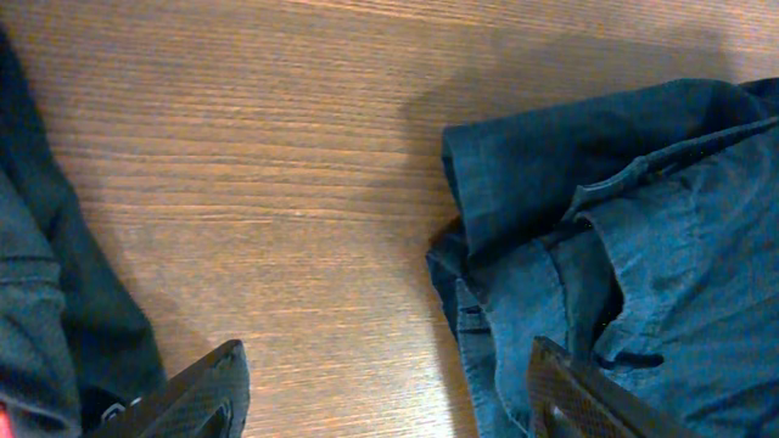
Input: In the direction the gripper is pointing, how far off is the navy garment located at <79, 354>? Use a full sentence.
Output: Looking down the gripper's axis, the fingertips are behind the navy garment located at <79, 354> by 5.2 centimetres.
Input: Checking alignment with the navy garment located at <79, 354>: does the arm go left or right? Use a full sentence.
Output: With the gripper as reference, the navy garment located at <79, 354> sits to the left.
